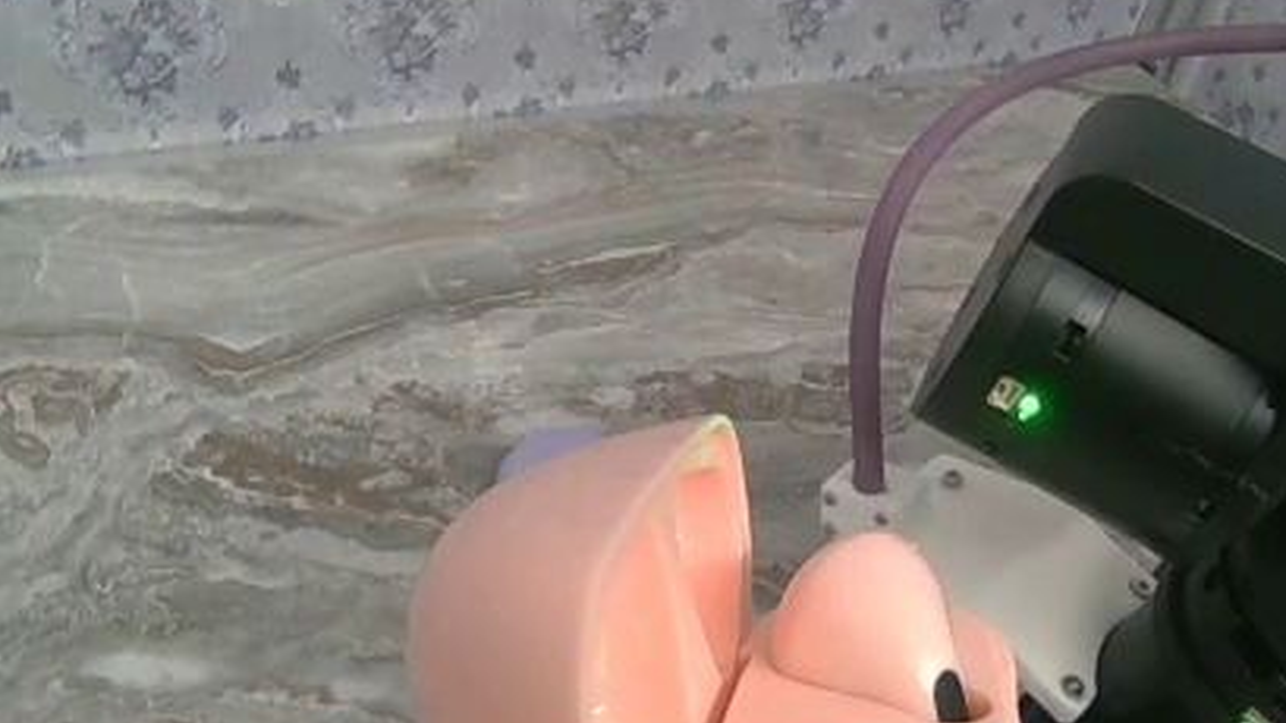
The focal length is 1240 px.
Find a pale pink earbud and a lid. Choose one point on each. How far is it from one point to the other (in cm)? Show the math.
Pale pink earbud: at (859, 620), depth ≈ 7.5 cm
Lid: at (583, 611), depth ≈ 6.0 cm
Offset in the image plane ≈ 1.5 cm
Depth offset = 7.5 − 6.0 = 1.5 cm
Total distance = √(offset in the image plane² + depth offset²) = √(1.5² + 1.5²) = 2.1 cm
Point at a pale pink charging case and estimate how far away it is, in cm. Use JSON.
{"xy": [617, 721], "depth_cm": 6.5}
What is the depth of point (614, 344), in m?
0.49
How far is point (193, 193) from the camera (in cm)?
50.2
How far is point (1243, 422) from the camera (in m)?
0.20
